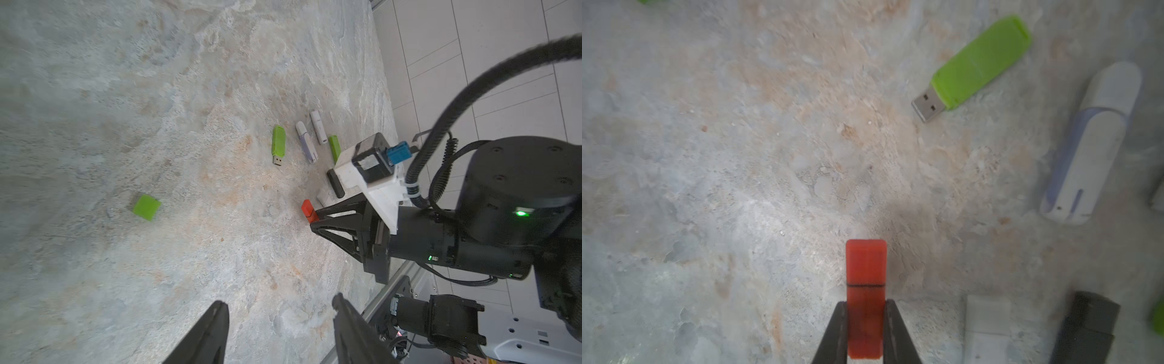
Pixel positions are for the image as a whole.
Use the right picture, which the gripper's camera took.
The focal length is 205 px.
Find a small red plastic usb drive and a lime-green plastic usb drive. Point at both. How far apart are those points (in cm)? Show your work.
Small red plastic usb drive: at (866, 267), depth ≈ 8.3 cm
Lime-green plastic usb drive: at (981, 59), depth ≈ 9.5 cm
Gap in the image plane ≈ 10.1 cm
Depth gap = 9.5 - 8.3 = 1.2 cm
Straight-line distance = √(gap in the image plane² + depth gap²) = √(10.1² + 1.2²) = 10.2 cm
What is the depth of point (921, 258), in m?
0.116
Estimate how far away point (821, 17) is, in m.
0.111
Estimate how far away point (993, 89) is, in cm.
10.3
